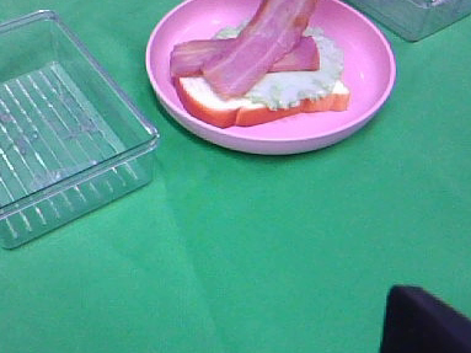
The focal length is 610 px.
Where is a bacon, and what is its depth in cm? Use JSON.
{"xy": [269, 36], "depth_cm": 52.1}
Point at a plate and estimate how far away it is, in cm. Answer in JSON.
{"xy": [220, 7], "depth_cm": 58.2}
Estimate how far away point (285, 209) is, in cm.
45.0
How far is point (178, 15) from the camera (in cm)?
56.2
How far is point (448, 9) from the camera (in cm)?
57.3
